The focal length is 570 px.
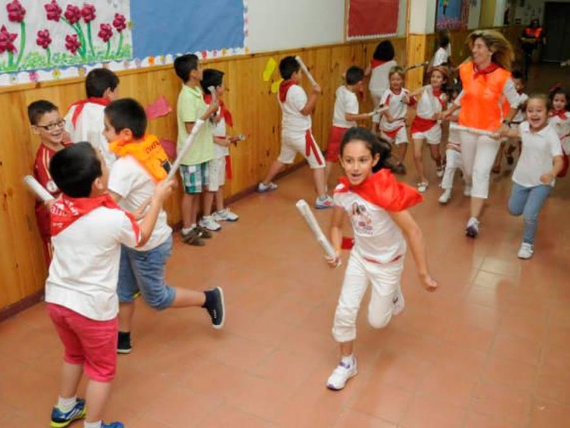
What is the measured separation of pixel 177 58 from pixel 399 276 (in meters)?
2.36

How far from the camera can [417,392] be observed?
267 cm

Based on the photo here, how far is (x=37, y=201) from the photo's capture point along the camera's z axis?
3282 millimetres

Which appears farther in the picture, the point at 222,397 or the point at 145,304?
the point at 145,304

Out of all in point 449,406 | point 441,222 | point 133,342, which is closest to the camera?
point 449,406

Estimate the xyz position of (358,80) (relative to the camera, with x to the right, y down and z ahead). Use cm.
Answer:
(65, -116, 499)

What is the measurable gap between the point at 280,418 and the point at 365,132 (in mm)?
1300

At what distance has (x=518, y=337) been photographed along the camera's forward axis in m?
3.11

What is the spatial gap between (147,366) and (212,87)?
212 centimetres

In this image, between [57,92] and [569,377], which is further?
[57,92]

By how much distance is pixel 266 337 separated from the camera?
3116 millimetres

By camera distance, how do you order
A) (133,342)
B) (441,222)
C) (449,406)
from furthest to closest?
(441,222) > (133,342) > (449,406)

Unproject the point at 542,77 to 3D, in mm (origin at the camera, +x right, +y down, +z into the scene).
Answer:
(6360, -3362, 14058)

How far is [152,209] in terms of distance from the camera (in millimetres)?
2186

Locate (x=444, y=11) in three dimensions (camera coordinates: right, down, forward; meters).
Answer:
(2.75, -3.50, 9.84)

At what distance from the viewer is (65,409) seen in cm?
242

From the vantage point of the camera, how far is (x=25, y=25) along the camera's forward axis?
10.1 feet

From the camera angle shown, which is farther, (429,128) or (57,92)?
(429,128)

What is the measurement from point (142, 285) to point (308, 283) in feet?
4.24

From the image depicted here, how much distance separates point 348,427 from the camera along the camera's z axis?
96.9 inches

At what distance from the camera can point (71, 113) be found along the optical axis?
3.20 metres

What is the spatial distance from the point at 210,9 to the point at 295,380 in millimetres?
2969

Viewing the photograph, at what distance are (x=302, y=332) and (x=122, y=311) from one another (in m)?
0.97
